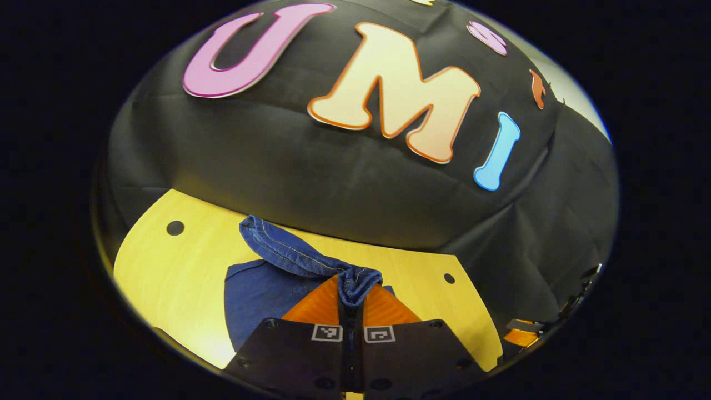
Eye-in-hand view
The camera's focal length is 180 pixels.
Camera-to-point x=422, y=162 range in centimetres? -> 35.5
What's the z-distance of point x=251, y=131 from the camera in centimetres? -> 27.9
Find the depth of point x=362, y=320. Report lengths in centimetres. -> 7.4
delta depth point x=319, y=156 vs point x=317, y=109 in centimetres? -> 7.5
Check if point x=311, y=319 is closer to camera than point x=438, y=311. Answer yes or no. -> Yes.
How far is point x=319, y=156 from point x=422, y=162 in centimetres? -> 21.8
